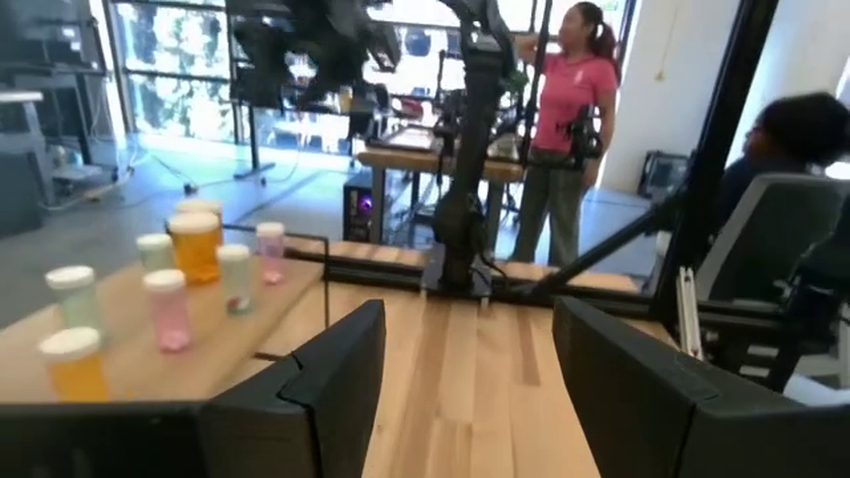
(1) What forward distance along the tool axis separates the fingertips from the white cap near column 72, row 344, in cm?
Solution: About 11.2 cm.
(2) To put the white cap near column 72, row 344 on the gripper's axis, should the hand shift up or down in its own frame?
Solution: Down.
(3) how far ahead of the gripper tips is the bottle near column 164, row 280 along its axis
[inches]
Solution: About 7.6 in.
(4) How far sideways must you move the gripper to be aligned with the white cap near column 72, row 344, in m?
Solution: 0.215 m to the left.
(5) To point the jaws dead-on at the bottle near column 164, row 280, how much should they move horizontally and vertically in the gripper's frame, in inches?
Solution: 8.2 in to the left and 3.2 in down.
